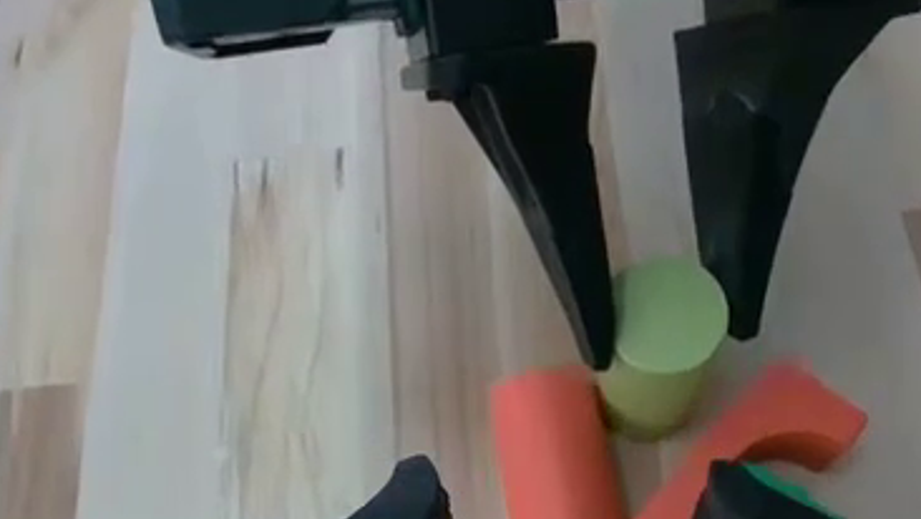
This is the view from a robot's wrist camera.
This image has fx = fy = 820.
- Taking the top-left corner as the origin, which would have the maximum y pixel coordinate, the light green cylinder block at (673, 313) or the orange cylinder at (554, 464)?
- The orange cylinder.
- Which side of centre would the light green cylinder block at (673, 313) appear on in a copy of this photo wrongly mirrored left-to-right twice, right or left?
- Right.
